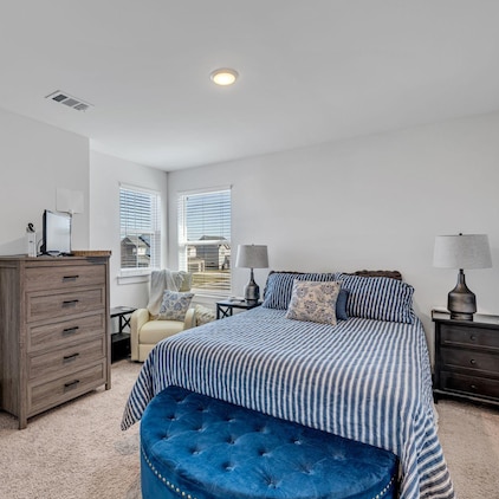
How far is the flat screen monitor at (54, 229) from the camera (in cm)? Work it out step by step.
Edge pixels: (56, 211), (56, 254)
Real size ≈ 37.7 cm
Apparent size = 254 - 211 = 43 px
Focal length ≈ 340 px
Depth = focal length × real size / apparent size = 340 × 37.7 / 43 = 298.1 cm
